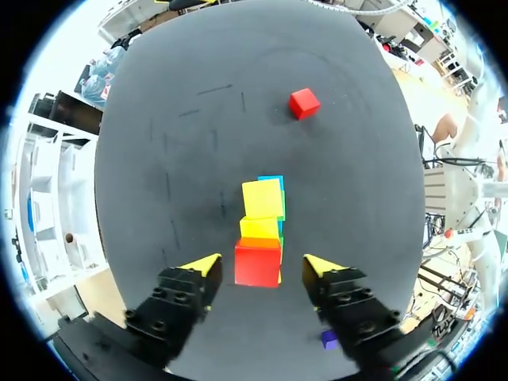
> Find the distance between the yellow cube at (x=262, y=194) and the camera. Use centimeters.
13.2cm
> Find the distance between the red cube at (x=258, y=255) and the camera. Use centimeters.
10.4cm
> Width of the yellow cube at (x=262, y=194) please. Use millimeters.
29mm
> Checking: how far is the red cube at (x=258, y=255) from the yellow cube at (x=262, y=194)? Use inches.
1.9in
